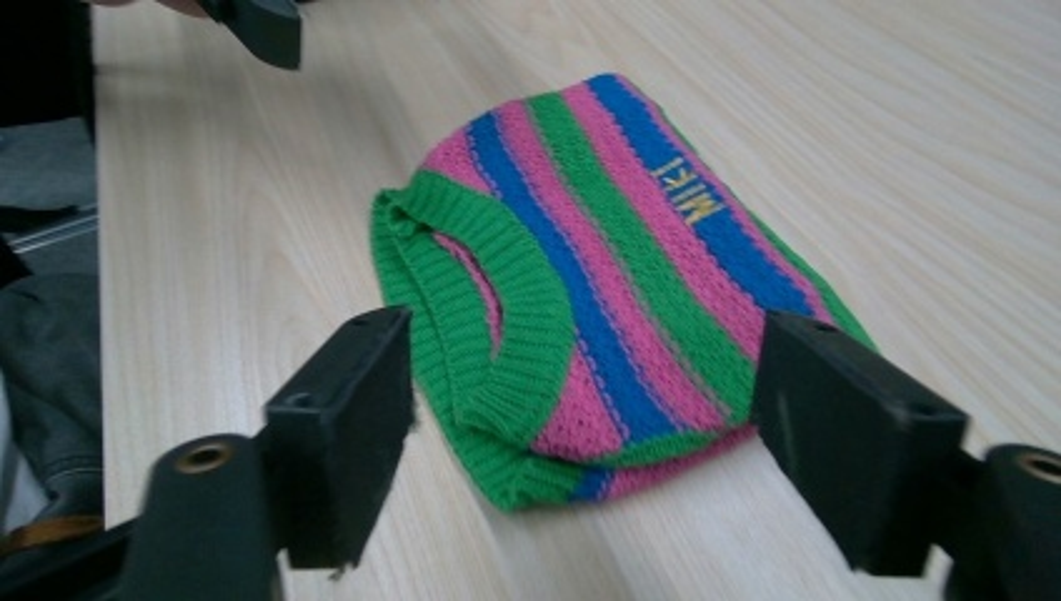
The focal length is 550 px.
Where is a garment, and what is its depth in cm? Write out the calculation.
Position in the image: (614, 264)
Edge pixels: (429, 401), (729, 193)
Span in pixels = sqrt((729 - 429)**2 + (401 - 193)**2) = 365 px
True span ~ 13.0 cm
Distance from the camera = focal length * true span / span in pixels = 550 * 13.0 / 365 = 19.6 cm
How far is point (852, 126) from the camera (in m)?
0.251
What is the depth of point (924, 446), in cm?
6.5
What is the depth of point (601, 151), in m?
0.223
